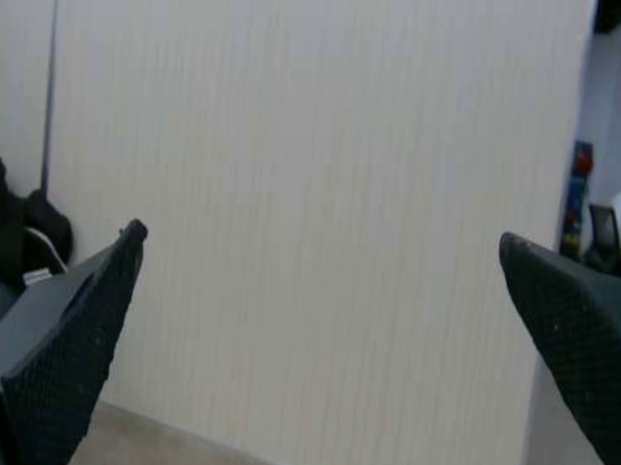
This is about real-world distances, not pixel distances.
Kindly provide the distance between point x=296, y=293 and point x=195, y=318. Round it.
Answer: 28 cm
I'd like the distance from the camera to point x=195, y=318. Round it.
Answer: 106 cm
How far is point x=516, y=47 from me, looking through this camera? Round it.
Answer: 92 cm
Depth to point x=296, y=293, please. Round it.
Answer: 102 cm
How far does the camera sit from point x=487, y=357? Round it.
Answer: 94 cm
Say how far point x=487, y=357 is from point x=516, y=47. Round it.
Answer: 51 cm
